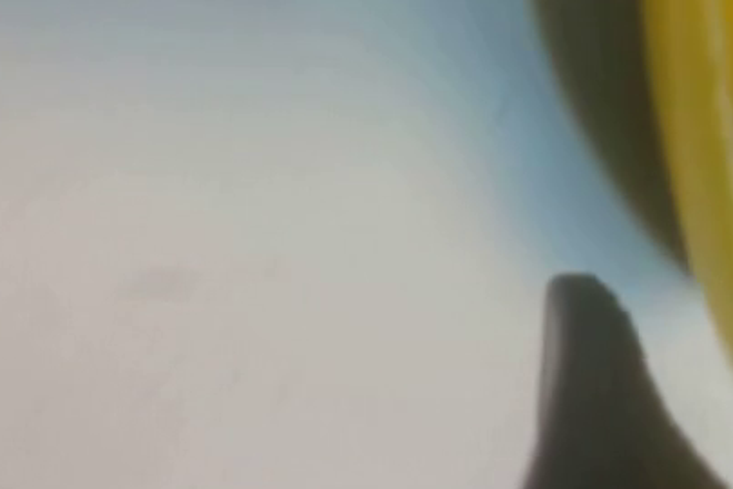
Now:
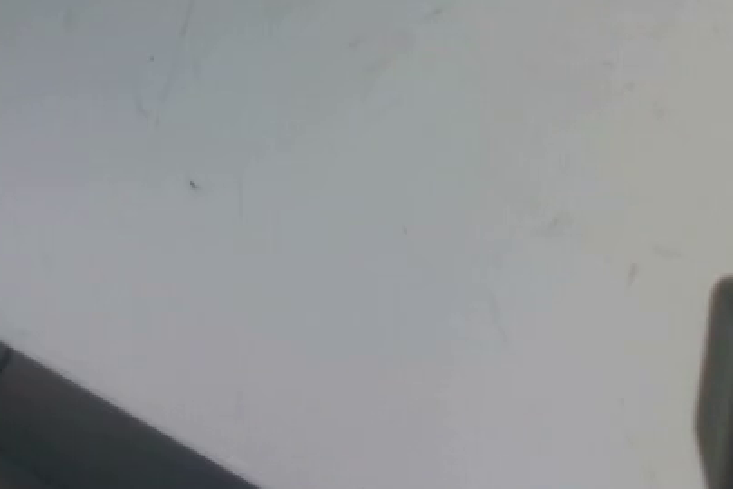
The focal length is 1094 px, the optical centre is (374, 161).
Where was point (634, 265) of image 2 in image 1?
out of view
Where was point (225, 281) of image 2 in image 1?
out of view
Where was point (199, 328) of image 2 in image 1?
out of view
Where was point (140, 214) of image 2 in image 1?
out of view
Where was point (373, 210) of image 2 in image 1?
out of view
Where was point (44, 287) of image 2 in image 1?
out of view
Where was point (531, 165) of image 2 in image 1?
out of view
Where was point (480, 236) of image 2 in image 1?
out of view
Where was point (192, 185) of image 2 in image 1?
out of view
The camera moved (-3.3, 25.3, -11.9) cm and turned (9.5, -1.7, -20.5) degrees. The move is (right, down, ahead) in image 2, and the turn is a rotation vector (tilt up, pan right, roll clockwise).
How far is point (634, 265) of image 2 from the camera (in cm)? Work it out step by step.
Same point in image 1: out of view, so can't triangulate
Depth ≈ 31.7 cm
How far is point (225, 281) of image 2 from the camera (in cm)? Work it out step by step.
Same point in image 1: out of view, so can't triangulate
Depth ≈ 33.2 cm
